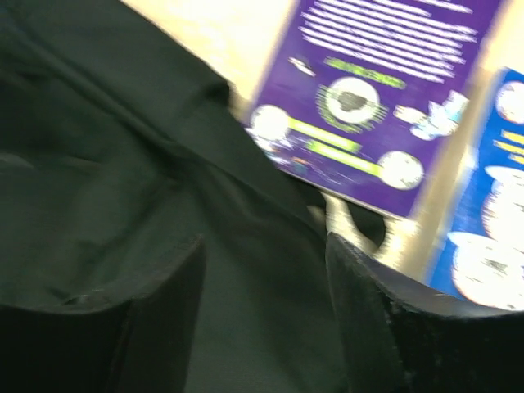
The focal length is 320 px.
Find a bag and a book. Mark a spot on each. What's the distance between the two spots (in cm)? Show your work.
Bag: pixel (128, 161), depth ≈ 23.2 cm
Book: pixel (359, 102), depth ≈ 21.6 cm
Offset across the image ≈ 16.7 cm
Depth offset = 23.2 − 21.6 = 1.6 cm
Total distance = √(offset across the image² + depth offset²) = √(16.7² + 1.6²) = 16.8 cm
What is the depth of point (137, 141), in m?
0.234
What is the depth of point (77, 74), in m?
0.238
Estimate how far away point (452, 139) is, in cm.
22.3
